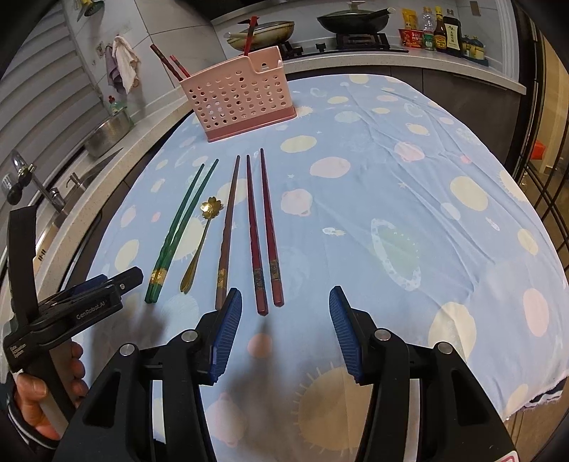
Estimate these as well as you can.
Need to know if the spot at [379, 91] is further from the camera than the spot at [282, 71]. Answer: Yes.
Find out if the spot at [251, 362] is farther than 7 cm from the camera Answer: Yes.
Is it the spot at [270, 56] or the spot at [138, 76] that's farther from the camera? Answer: Farther: the spot at [138, 76]
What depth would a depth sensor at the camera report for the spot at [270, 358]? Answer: 14.1 cm, roughly.
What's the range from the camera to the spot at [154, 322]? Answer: I'd estimate 18.0 cm.
